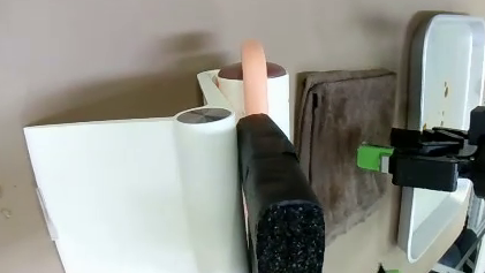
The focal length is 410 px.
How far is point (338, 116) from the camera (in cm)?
37.1
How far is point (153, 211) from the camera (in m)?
0.193
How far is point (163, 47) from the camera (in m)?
0.230
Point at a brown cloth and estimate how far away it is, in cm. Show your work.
Location: (347, 106)
Edge pixels: (337, 235), (348, 71)
Apparent size = sqrt((348 - 337)^2 + (235 - 71)^2) = 164 px
Physical size: about 16.6 cm
Distance = focal length * physical size / apparent size = 410 * 16.6 / 164 = 41.5 cm
